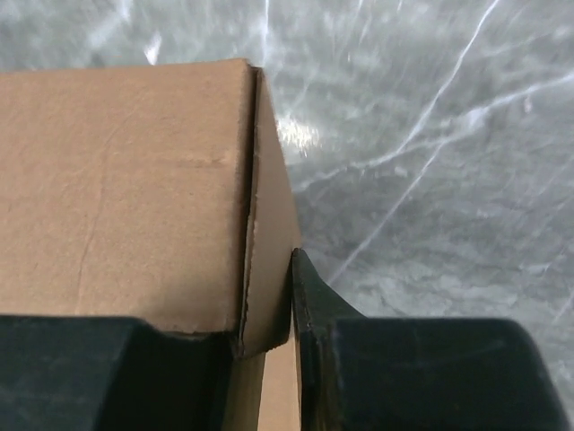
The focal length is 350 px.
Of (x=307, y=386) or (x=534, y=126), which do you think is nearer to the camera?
(x=307, y=386)

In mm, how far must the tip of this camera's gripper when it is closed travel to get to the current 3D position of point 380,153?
123

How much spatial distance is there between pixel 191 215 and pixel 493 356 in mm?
59

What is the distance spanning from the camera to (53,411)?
2.9cm

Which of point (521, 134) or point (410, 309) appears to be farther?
point (410, 309)

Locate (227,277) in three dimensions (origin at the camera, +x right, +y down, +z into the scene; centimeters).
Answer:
(-1.3, 1.3, 7.0)

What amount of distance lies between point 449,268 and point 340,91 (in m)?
0.140

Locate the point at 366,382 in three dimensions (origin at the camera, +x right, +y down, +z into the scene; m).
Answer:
(0.006, 0.015, 0.030)

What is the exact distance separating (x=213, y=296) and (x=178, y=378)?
0.077 feet

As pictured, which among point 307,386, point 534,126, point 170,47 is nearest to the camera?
point 307,386

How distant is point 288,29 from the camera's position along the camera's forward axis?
24.1 centimetres

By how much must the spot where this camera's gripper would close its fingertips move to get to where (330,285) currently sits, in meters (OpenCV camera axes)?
(0.032, 0.034, 0.106)

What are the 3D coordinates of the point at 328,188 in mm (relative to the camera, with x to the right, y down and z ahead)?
(24, -18, 247)

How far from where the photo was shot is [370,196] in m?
0.241

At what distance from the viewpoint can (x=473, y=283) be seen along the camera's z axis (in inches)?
9.18

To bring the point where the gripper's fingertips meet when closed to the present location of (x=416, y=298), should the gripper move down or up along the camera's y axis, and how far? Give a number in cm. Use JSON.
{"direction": "down", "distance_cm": 4.0}

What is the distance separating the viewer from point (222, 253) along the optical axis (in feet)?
0.235

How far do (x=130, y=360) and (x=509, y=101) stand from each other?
0.250 meters

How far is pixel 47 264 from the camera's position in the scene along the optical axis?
73 millimetres

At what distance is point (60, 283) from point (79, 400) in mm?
50

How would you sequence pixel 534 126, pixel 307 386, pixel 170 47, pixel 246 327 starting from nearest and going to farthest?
pixel 307 386, pixel 246 327, pixel 534 126, pixel 170 47

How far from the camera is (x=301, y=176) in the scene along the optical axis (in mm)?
250

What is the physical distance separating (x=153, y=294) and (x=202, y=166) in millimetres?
28

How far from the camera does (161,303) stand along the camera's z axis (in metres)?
0.069

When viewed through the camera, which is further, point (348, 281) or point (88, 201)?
point (348, 281)

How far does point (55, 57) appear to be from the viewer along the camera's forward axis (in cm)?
28.4

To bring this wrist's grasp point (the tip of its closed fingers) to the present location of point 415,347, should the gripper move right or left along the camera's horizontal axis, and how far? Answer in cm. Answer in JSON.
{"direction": "right", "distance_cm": 1.6}
